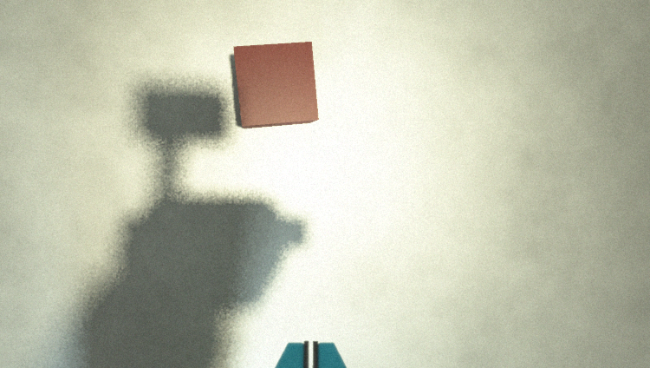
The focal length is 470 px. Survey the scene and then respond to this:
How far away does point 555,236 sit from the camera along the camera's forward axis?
37.4cm

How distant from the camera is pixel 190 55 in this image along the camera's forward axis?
0.323 meters

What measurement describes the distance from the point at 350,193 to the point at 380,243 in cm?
4.4

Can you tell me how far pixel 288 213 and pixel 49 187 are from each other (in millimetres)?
161

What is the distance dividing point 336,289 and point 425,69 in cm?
17.5

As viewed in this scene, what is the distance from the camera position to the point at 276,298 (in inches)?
13.58

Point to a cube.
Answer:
(276, 84)

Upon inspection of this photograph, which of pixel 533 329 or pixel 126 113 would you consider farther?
pixel 533 329

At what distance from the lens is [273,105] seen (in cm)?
28.7

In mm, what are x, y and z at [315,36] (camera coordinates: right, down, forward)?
(-7, -103, 334)

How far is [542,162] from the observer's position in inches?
14.46

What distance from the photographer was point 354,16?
13.27 inches

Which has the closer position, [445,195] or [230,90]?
[230,90]

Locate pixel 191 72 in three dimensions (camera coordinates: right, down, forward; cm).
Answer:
(-9.1, -7.6, 32.4)

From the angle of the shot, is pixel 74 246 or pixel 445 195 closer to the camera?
pixel 74 246

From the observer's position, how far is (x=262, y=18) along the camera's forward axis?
0.328 m

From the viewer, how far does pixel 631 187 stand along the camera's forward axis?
38.0 cm

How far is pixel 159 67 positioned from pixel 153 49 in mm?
12
